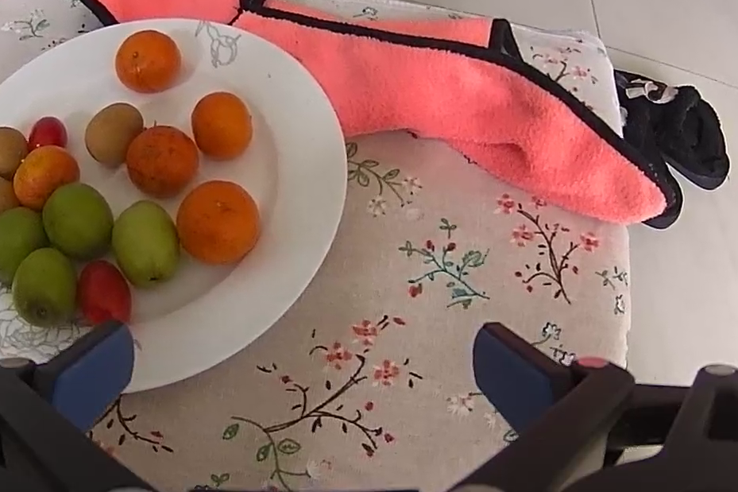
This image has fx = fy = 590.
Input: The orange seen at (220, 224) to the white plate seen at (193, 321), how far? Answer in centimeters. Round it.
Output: 4 centimeters or so.
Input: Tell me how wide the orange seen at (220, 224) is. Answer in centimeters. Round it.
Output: Probably around 3 centimeters.
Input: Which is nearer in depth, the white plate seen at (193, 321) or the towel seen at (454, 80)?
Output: The white plate is the nearer one.
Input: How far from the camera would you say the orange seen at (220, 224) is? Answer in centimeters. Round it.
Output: That's 23 centimeters.
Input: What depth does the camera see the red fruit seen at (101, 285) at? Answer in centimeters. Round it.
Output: Its depth is about 22 centimeters.
